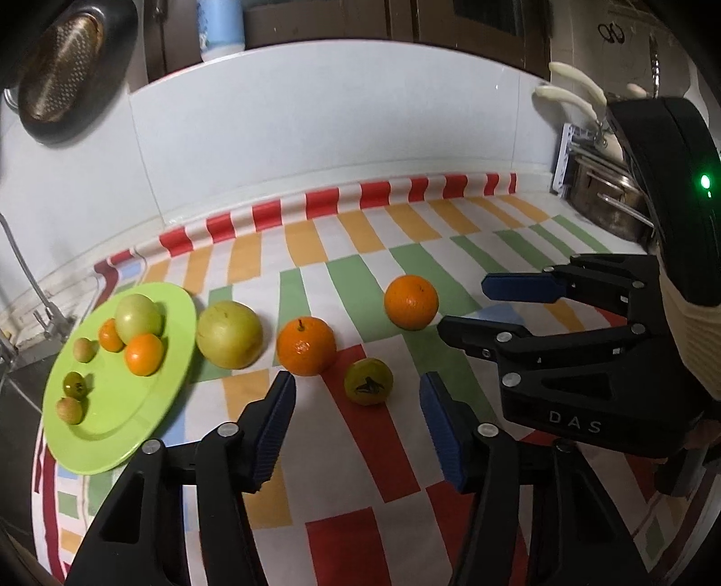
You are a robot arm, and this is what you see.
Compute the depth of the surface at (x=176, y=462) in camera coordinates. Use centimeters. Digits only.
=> 6.1
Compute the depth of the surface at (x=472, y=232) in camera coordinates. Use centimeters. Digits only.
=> 31.8
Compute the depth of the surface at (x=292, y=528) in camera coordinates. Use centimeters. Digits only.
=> 11.0
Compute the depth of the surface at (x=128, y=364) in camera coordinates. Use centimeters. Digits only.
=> 16.1
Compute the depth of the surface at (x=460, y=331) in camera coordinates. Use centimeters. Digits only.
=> 13.6
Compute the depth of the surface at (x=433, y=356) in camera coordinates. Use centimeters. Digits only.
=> 19.0
